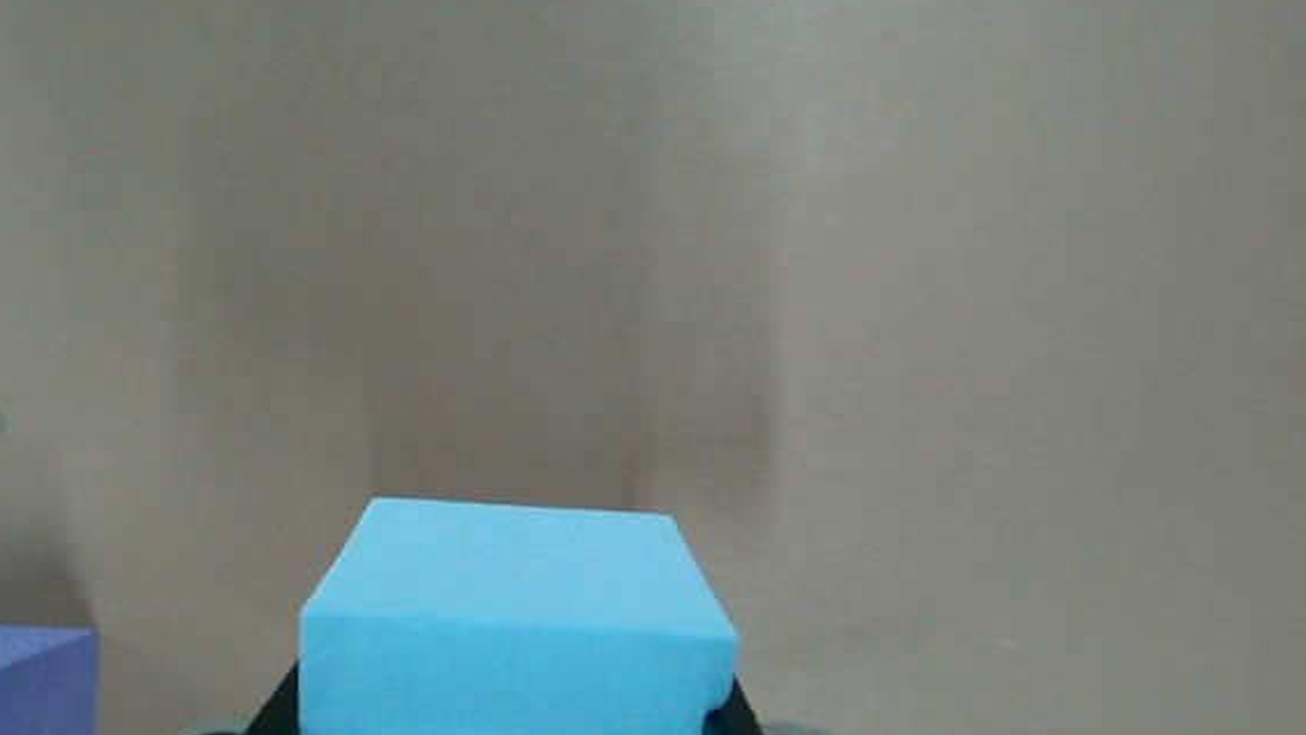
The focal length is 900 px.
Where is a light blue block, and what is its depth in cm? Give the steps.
Location: (516, 669)
Endpoints: (302, 705), (706, 711)
Size in pixels = √((706 − 302)² + (711 − 705)²) = 404 px
Physical size ≈ 5.5 cm
Distance = focal length × physical size / size in pixels = 900 × 5.5 / 404 = 12.3 cm
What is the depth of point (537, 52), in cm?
22.6
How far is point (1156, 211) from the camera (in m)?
0.213
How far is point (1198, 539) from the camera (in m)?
0.207
